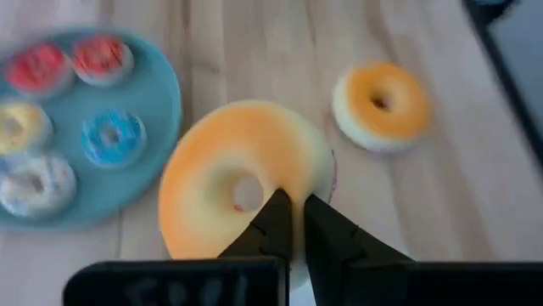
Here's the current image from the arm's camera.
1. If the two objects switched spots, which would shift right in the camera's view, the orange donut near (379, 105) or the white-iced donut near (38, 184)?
The white-iced donut
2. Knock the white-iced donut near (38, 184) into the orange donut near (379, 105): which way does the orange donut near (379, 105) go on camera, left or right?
Right
